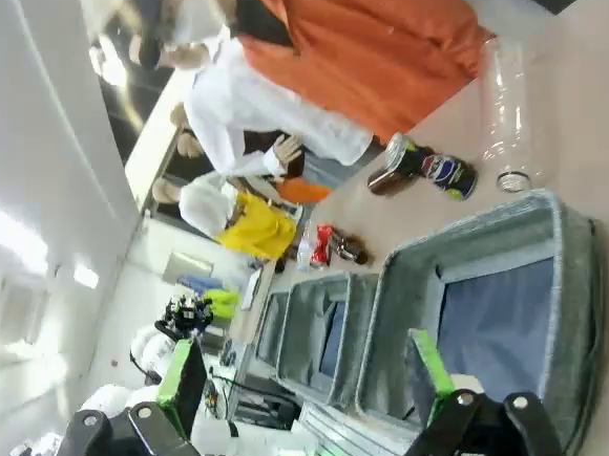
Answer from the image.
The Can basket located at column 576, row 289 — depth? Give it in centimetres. 23.3
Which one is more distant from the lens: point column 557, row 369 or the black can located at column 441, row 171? black can located at column 441, row 171
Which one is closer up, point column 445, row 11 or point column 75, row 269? point column 445, row 11
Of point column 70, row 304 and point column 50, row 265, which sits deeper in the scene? point column 70, row 304
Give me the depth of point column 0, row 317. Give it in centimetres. 235.8
